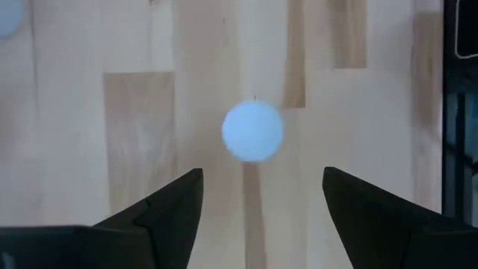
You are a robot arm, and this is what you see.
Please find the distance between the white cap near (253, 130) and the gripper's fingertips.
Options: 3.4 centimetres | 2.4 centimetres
2.4 centimetres
